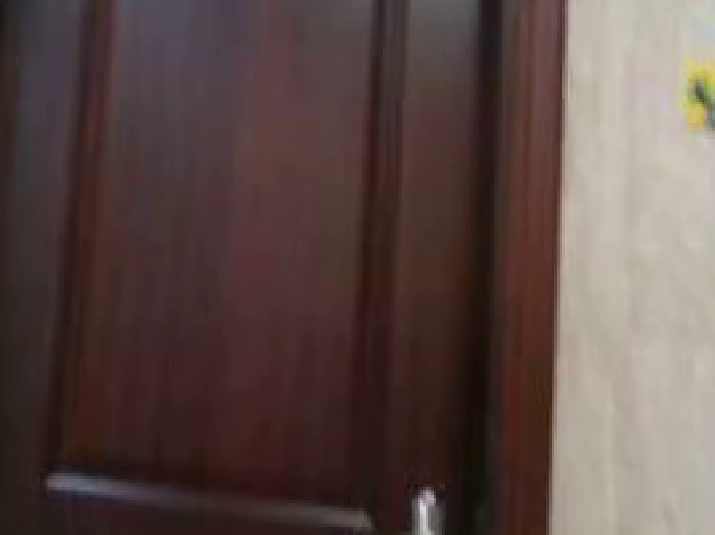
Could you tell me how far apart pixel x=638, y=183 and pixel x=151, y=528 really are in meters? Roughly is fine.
0.69

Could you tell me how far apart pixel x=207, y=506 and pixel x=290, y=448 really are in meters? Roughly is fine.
0.12

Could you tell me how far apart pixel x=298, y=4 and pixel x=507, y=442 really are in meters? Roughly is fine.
0.52

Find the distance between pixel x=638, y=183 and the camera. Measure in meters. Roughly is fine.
1.12

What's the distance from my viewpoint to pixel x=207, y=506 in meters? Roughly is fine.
1.09

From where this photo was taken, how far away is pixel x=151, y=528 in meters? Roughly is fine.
1.08

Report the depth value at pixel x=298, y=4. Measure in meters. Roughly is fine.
1.20

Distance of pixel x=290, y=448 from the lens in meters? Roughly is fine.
1.12

